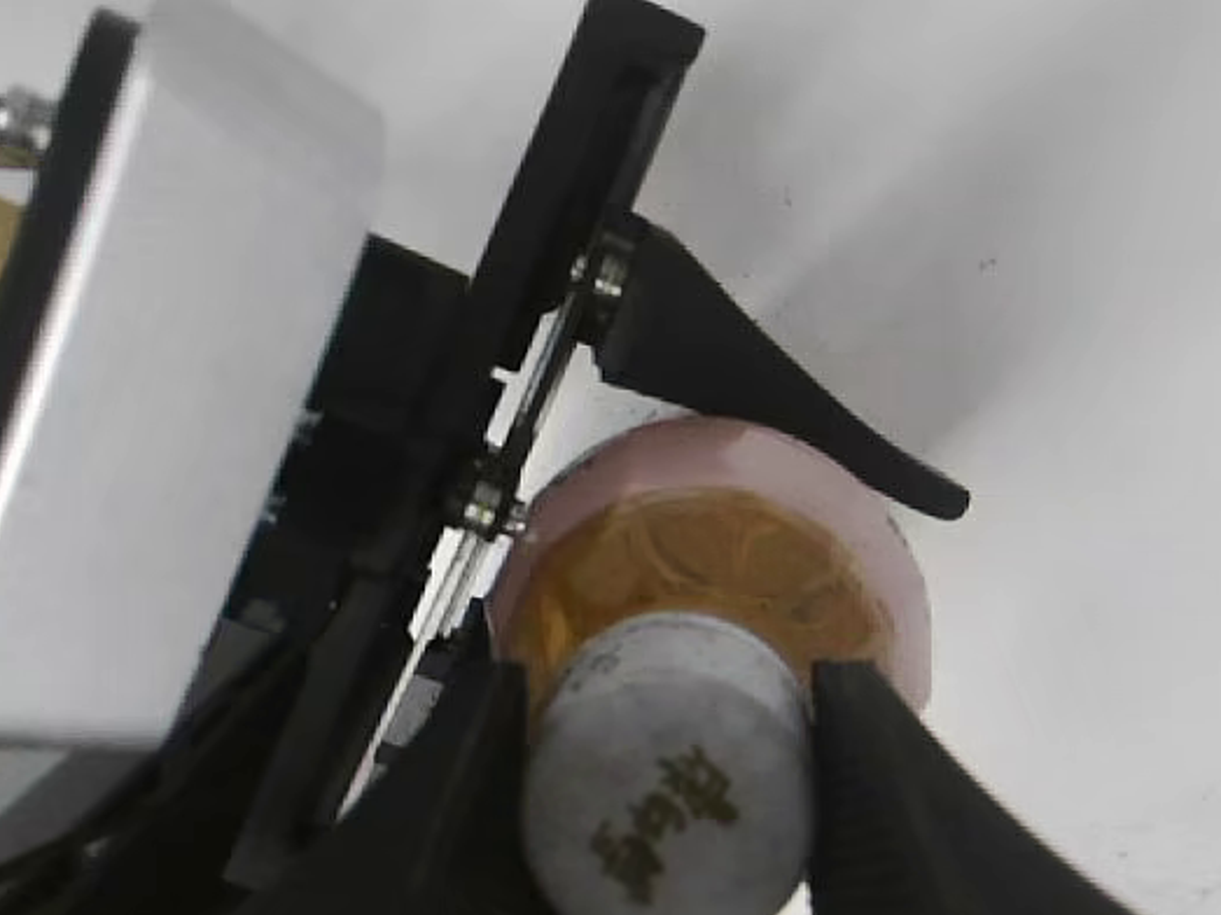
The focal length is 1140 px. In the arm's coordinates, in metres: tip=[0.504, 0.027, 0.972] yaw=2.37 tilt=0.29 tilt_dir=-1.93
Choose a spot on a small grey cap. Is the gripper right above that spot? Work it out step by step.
Small grey cap: at (666, 780)
Spot straight below the gripper: (674, 754)
Error right in the image ~ 0.001 m
Error up in the image ~ 0.004 m
Image right, in the arm's axes = (cos(yaw), sin(yaw)) = (cos(2.37), sin(2.37)) = (-0.717, 0.697)
Image up, in the arm's axes = (-sin(yaw), cos(yaw)) = (-0.697, -0.717)
Move = error right * image right + error up * image up = 0.001 * (-0.717, 0.697) + 0.004 * (-0.697, -0.717) = (-0.004, -0.002) m
New position = tip + move = (0.504, 0.027) + (-0.004, -0.002) = (0.500, 0.025) m
Length of the move = sqrt((-0.004)**2 + (-0.002)**2) = 0.004 m
Lined up (within 0.02 m)? 0.004 < 0.02, so yes
